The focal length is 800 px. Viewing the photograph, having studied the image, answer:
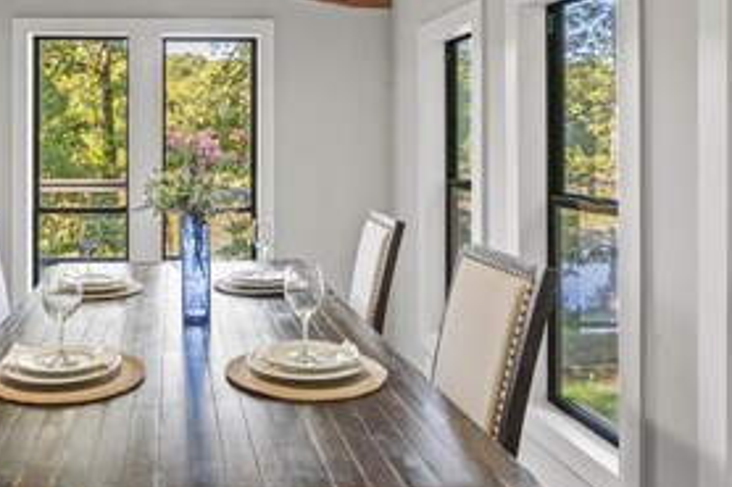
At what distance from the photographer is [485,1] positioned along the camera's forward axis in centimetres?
333

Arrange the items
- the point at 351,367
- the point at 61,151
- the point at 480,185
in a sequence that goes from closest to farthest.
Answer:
the point at 351,367
the point at 480,185
the point at 61,151

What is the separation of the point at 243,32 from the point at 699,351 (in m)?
3.09

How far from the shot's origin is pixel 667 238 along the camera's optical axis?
2320 millimetres

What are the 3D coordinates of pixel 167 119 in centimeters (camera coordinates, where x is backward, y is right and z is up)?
(-446, -115, 71)

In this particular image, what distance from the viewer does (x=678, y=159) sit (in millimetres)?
2243

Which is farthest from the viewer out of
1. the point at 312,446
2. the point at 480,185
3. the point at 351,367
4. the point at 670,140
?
the point at 480,185

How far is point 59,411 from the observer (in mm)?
1604

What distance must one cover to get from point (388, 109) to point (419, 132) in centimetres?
52

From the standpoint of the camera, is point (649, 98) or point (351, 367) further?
point (649, 98)

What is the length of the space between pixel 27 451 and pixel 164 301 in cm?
128

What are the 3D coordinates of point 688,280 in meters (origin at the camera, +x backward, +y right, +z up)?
(-2.24, 0.78, -0.08)

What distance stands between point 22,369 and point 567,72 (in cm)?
218

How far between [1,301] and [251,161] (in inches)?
80.5

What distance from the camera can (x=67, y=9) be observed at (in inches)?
165

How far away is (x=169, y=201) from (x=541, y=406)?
1.64m

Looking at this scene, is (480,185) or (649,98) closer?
(649,98)

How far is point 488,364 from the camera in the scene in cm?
200

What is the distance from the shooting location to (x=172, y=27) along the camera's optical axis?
4331mm

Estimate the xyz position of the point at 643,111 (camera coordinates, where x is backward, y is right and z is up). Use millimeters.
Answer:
(-2363, 741, 374)

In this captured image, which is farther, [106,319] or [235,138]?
[235,138]

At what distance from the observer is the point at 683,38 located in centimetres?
218

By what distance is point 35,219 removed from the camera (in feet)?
14.4
